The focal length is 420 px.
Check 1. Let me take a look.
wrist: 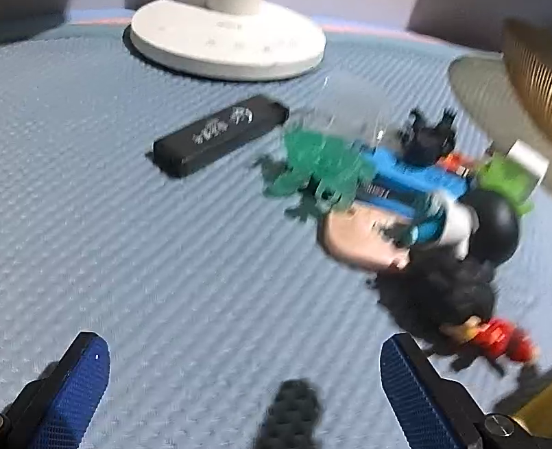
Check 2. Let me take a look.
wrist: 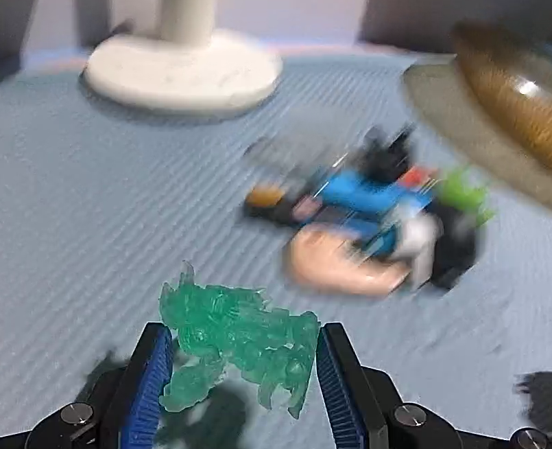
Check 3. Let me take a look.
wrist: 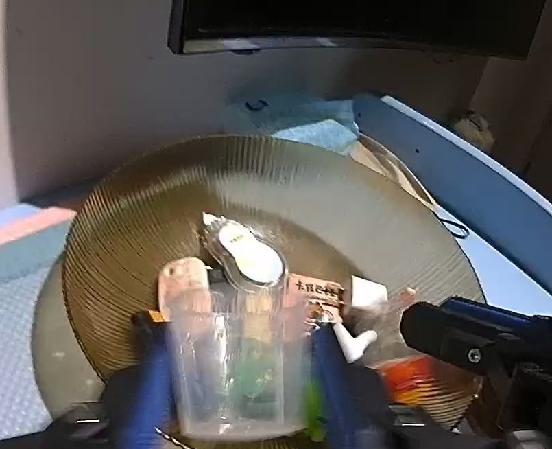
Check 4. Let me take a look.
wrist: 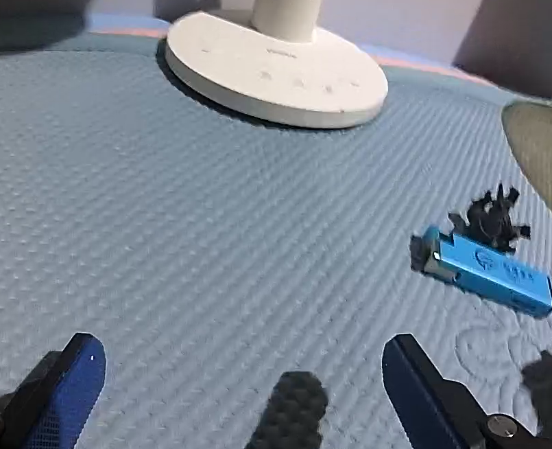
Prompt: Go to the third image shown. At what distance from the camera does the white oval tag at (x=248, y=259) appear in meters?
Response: 0.310 meters

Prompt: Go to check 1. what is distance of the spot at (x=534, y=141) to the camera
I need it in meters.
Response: 0.320 meters

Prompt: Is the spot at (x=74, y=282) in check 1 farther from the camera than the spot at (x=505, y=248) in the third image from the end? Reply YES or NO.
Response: NO

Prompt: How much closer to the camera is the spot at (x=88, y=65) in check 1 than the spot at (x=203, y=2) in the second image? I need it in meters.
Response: 0.052 meters

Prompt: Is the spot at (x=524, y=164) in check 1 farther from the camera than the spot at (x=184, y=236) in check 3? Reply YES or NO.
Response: NO

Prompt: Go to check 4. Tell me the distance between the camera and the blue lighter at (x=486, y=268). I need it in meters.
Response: 0.186 meters

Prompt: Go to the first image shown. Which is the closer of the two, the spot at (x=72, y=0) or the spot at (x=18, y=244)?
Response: The spot at (x=18, y=244)

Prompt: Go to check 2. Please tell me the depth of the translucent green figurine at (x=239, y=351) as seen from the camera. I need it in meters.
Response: 0.103 meters

